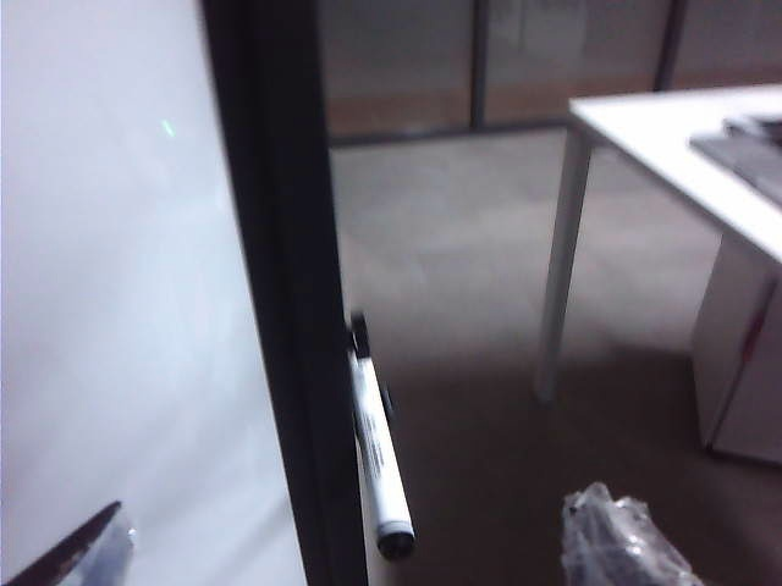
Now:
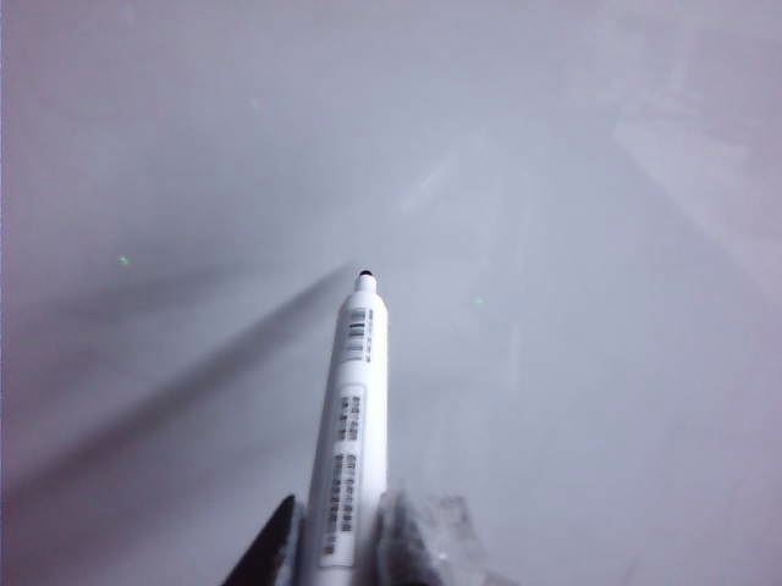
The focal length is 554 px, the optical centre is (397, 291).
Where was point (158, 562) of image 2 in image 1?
out of view
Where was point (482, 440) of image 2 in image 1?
out of view
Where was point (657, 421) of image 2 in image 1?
out of view
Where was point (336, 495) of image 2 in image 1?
moved
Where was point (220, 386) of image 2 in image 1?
out of view
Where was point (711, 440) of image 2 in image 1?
out of view
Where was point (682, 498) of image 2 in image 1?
out of view
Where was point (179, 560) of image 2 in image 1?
out of view
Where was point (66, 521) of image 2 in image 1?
out of view
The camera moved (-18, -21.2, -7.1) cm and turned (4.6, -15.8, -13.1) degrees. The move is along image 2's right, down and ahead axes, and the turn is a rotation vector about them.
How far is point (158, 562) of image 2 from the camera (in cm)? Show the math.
Match in image 1: out of view, so can't triangulate
Depth ≈ 33.6 cm
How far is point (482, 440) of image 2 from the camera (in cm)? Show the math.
Match in image 1: out of view, so can't triangulate
Depth ≈ 25.2 cm
